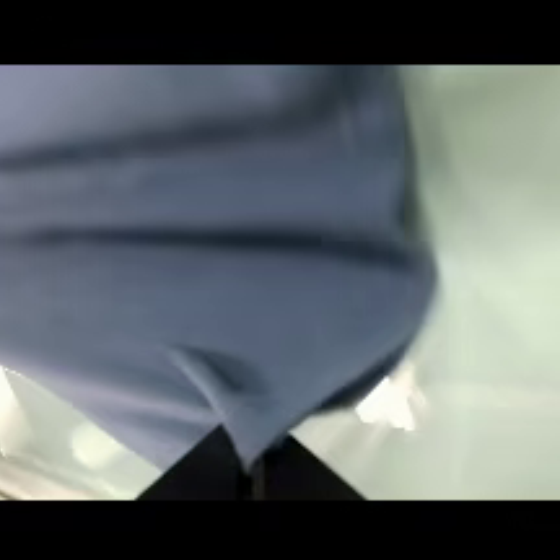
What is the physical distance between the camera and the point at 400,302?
212 millimetres

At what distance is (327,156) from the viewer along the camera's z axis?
200mm

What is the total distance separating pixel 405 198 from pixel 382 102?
30 mm

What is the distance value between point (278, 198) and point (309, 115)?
34 mm

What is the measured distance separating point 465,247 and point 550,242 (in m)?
0.024

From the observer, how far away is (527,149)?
0.544 ft

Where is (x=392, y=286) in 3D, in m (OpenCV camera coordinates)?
(0.039, 0.002, 0.212)

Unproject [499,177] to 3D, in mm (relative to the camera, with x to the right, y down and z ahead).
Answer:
(61, -29, 173)

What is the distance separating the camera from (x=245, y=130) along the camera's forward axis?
0.688 ft

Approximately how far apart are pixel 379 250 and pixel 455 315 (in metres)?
0.033

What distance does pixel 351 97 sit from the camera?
0.186 meters

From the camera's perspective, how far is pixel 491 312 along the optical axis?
19.4 centimetres

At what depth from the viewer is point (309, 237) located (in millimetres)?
221

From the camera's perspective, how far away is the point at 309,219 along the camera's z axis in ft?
0.710

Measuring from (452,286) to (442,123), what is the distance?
53mm

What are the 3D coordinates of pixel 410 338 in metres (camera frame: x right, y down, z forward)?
(0.047, 0.021, 0.217)

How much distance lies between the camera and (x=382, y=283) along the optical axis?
21.4cm

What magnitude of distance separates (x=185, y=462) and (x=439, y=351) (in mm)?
106
